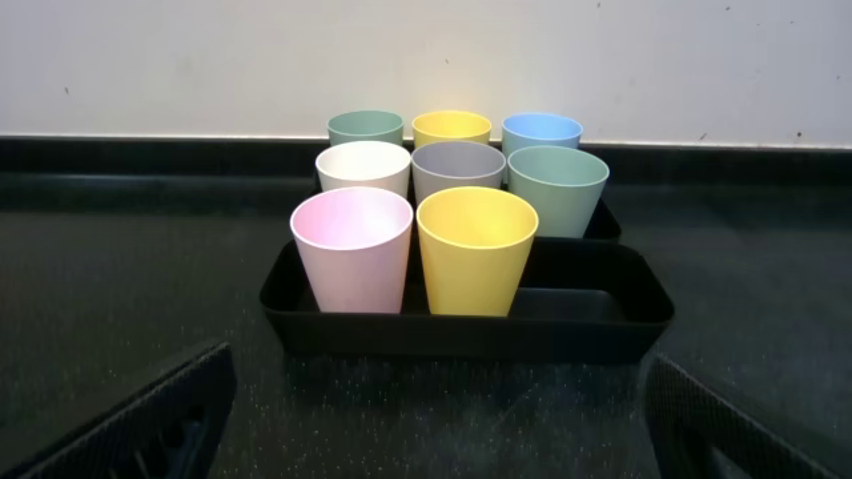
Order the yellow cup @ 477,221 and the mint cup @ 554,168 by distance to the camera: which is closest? The yellow cup.
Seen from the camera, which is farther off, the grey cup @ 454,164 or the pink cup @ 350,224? The grey cup.
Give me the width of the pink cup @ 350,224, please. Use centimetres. 6.6 centimetres.
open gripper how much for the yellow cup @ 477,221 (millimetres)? 65 millimetres.
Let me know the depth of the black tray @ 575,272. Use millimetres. 344 millimetres.
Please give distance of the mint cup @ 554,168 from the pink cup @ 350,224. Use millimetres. 202 millimetres.
